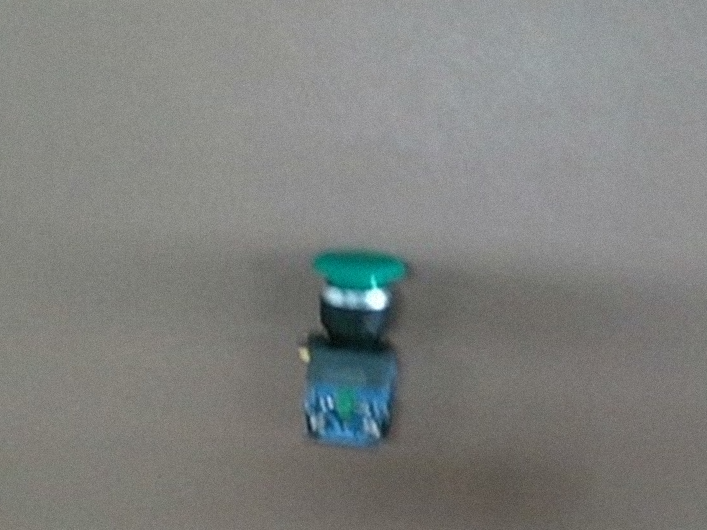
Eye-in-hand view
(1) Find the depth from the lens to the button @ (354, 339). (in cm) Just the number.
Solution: 40.7
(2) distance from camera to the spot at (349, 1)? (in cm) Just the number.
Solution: 41.9
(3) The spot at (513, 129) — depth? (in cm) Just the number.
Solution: 41.3
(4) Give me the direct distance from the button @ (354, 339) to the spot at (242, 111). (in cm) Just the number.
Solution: 10.9
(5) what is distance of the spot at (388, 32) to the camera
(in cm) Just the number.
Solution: 41.7
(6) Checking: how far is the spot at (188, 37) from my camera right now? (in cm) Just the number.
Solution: 43.1
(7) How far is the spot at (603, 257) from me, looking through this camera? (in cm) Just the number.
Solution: 41.3
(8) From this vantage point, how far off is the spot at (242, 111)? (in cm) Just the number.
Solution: 43.1
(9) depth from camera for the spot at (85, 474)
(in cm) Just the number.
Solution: 45.9
